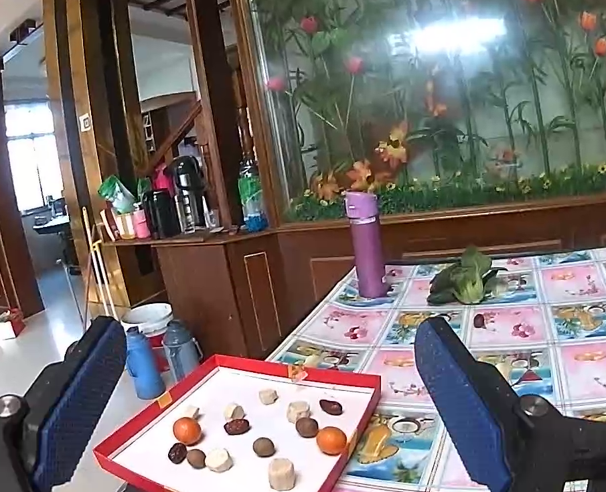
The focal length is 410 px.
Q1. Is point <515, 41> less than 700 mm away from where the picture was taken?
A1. No

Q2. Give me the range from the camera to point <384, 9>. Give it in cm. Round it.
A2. 147 cm

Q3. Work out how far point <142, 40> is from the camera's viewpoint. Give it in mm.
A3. 4276 mm

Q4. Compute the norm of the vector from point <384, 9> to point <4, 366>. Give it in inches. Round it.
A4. 121 in

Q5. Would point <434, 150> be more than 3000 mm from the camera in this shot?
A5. No

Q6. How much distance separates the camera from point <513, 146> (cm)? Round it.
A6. 147 cm

